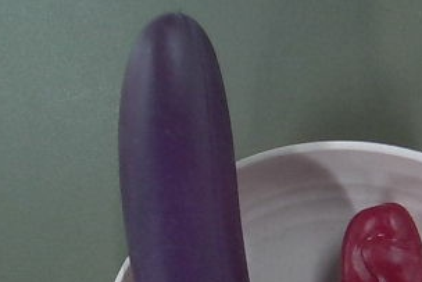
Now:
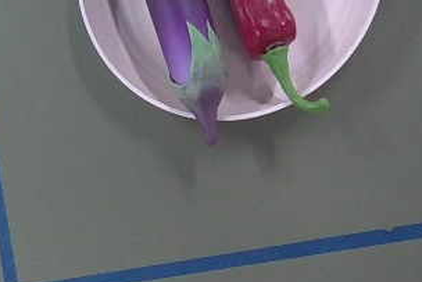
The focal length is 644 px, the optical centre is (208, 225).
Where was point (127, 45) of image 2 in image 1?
out of view
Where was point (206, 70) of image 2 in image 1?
out of view
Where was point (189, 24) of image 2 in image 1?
out of view
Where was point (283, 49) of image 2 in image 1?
out of view
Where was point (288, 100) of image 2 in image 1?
out of view
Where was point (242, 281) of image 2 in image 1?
out of view
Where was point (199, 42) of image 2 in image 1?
out of view
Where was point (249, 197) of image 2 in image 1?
out of view
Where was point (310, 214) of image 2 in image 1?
out of view
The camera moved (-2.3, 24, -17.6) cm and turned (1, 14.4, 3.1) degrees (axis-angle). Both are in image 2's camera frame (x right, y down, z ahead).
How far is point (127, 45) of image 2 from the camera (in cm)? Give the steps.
Same point in image 1: out of view, so can't triangulate
Depth by eye ≈ 44.0 cm
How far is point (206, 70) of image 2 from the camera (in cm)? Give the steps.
Same point in image 1: out of view, so can't triangulate
Depth by eye ≈ 38.7 cm
